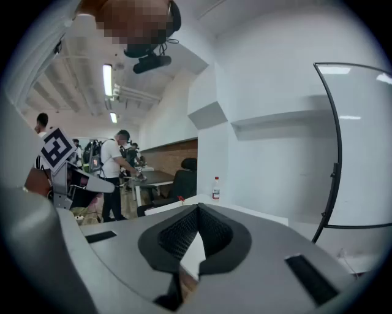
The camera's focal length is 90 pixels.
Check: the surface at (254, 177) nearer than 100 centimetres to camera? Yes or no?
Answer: yes
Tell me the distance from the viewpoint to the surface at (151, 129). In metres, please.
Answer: 2.518
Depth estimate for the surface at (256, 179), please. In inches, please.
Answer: 27.8
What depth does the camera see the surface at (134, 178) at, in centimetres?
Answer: 132.3
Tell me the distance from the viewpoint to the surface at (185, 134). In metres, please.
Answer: 1.293
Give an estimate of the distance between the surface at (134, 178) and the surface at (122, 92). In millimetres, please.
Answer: 2144
